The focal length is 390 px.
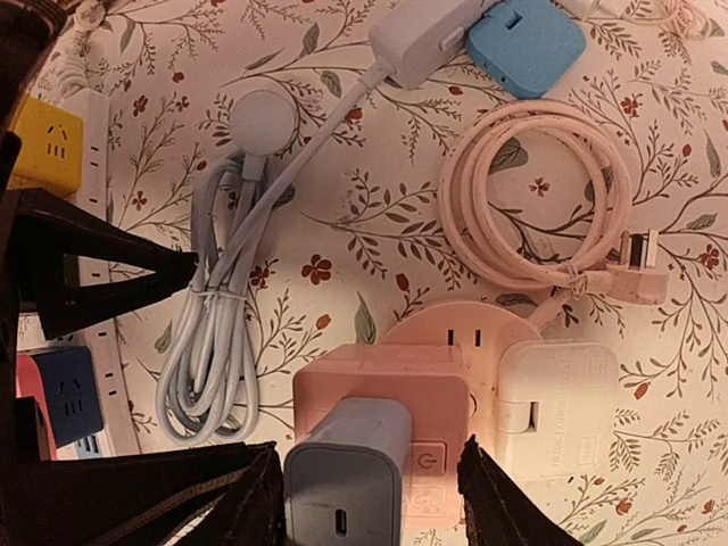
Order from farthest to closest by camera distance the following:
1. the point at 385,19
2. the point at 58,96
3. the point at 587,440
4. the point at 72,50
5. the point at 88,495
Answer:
the point at 72,50 → the point at 58,96 → the point at 385,19 → the point at 587,440 → the point at 88,495

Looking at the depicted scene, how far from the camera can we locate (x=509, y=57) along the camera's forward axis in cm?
18.3

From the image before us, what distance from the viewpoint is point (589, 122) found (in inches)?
7.33

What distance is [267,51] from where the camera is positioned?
9.03 inches

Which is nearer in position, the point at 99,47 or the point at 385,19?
the point at 385,19

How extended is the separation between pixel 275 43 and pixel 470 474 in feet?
0.870

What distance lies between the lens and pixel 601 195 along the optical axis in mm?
185

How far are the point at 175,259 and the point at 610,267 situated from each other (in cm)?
20.2

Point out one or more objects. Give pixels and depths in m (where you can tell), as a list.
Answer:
- square blue adapter [526,46]: 0.181 m
- yellow cube plug [40,143]: 0.182 m
- bundled grey cable [209,353]
- round white puck [263,120]: 0.189 m

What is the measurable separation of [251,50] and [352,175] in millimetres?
123

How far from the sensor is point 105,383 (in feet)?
0.717

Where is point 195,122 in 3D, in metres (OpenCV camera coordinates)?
(-0.118, -0.102, 0.236)

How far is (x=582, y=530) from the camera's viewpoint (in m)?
0.181

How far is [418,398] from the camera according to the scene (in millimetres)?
117

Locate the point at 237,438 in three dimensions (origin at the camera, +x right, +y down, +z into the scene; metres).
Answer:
(-0.080, 0.104, 0.216)

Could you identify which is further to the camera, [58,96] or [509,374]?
[58,96]

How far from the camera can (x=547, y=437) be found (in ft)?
0.485

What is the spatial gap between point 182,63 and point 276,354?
0.224 metres
